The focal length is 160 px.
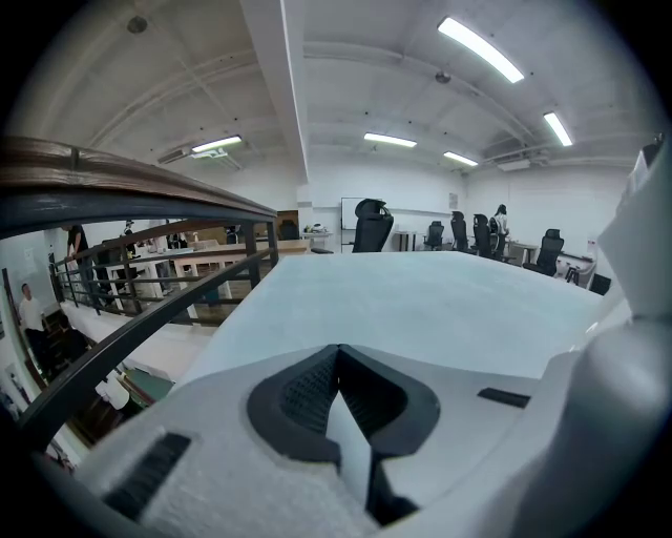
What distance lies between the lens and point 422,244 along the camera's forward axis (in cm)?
499.2

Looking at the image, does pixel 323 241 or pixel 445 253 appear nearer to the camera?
pixel 445 253

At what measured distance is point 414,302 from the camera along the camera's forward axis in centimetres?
25.4

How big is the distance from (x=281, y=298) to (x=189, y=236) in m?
5.829

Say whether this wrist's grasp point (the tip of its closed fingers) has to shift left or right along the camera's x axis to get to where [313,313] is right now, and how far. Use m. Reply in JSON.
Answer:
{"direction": "left", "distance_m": 0.041}

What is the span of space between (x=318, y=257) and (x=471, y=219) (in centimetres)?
676.6

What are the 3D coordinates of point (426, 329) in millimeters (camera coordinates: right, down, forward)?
(116, 78, 177)

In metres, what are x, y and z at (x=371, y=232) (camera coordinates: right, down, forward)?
(0.278, -0.275, 1.201)

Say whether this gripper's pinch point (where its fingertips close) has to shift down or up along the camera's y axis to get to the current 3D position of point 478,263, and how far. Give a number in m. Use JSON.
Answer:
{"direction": "up", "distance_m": 0.073}

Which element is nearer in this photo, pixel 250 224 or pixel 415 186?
pixel 250 224

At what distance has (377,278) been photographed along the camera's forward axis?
38.2cm

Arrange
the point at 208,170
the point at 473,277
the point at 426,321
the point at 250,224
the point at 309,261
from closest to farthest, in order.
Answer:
the point at 426,321
the point at 473,277
the point at 309,261
the point at 250,224
the point at 208,170

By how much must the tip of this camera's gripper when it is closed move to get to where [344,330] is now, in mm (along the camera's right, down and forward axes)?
(4, 24, 77)

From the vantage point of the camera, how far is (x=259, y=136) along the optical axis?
9.691 ft

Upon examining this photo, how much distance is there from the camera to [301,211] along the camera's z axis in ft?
14.217

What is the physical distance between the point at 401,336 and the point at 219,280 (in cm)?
44.5

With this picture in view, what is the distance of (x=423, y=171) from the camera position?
4.366m

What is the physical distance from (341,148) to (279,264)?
475.1 centimetres

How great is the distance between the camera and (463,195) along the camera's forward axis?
4.728 m

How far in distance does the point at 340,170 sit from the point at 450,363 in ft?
16.228

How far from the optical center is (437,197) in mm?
4650

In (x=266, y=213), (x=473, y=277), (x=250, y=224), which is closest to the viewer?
(x=473, y=277)

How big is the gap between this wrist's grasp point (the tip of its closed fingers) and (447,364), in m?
0.107

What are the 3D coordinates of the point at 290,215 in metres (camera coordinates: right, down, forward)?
(-1.318, -1.519, 4.394)

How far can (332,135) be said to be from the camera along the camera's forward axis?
326.1cm

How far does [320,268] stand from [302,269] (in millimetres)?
55

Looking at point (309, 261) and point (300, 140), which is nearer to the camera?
point (309, 261)
